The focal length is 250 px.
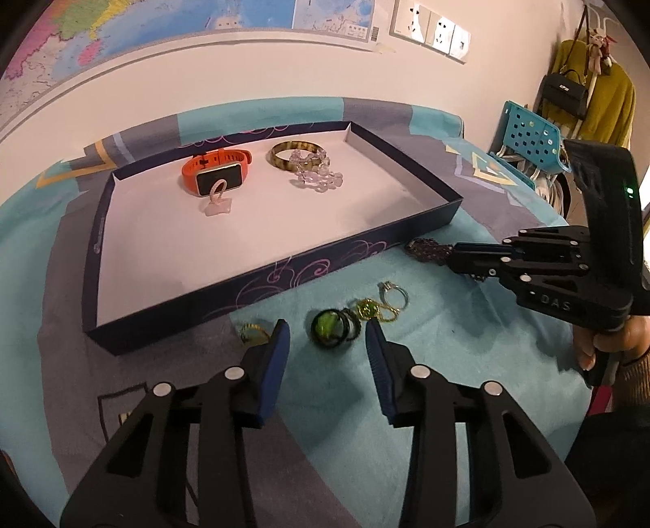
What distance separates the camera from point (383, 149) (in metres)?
0.267

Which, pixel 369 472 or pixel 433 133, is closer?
pixel 369 472

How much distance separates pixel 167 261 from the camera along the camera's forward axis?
0.491ft

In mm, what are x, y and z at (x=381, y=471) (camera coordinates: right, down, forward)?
(27, 104, 89)

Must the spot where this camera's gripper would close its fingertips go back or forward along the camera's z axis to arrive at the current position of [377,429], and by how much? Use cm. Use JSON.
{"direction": "back", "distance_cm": 2.6}

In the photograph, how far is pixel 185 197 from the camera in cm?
19.6

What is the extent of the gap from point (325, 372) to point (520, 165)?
3.073 feet

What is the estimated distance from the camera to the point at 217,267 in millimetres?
154

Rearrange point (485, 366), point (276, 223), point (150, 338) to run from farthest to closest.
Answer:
point (276, 223), point (485, 366), point (150, 338)

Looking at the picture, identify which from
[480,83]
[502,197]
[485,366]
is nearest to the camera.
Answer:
[485,366]

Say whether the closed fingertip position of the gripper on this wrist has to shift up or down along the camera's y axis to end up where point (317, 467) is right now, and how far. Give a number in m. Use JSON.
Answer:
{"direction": "down", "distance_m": 0.063}

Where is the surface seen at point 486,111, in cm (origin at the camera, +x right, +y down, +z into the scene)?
(48.7, -46.2, 54.9)

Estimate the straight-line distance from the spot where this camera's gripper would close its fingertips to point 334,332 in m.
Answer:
0.005

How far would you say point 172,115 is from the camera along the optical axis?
0.240 m

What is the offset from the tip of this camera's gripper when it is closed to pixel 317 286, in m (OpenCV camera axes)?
(-0.006, -0.019, 0.027)

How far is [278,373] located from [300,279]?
68mm

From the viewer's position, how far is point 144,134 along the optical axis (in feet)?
0.734

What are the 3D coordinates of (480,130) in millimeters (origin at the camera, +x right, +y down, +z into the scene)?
(483, -415, 601)

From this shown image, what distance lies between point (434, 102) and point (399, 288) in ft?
1.683

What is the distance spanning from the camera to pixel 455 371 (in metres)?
0.129

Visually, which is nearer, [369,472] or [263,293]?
[369,472]

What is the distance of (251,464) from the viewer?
0.280ft

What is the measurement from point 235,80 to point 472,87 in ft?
1.923

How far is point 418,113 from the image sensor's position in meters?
0.431

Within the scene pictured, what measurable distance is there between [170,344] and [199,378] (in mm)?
27

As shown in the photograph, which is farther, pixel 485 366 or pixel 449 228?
pixel 449 228

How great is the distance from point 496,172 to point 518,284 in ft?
1.177
